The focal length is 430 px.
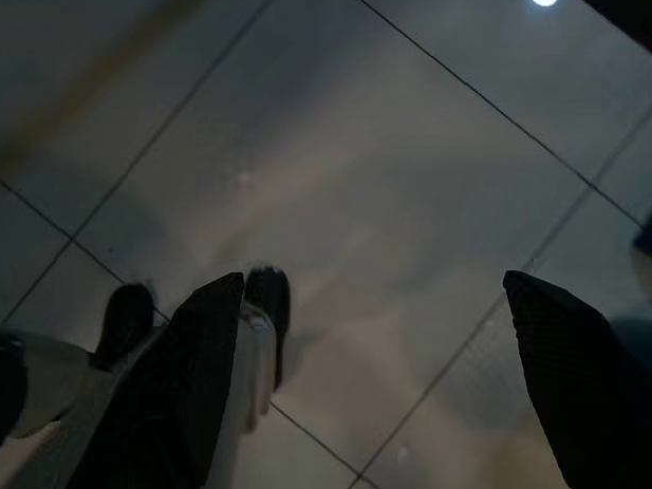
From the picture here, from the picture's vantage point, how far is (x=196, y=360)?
0.076 meters

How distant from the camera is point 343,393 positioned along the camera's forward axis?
2.132 ft

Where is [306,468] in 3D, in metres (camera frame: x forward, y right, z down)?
(0.639, -0.028, 0.335)

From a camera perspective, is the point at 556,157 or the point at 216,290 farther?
the point at 556,157

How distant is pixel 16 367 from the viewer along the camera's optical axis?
14.64 inches

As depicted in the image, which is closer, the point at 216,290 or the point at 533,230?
the point at 216,290

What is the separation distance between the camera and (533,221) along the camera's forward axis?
63.4cm

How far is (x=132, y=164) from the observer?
0.662 metres

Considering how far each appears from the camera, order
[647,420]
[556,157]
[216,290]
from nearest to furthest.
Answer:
[647,420]
[216,290]
[556,157]

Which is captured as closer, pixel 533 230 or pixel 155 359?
pixel 155 359

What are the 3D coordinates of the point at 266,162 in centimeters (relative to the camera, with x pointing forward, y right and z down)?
(64.1, -8.9, -12.4)

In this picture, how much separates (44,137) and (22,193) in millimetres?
100

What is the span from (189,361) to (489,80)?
67.7cm

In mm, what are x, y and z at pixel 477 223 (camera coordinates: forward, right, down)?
(640, 229, -32)

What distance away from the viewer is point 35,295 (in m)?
0.648

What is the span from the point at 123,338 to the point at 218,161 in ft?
0.946

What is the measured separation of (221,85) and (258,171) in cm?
14.5

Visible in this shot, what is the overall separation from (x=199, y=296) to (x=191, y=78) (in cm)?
63.6

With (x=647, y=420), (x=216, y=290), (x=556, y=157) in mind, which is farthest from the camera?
(x=556, y=157)

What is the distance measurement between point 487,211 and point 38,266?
0.687 m

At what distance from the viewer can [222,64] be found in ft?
2.131

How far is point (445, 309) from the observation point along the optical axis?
0.642 metres

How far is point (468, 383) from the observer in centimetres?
64.1
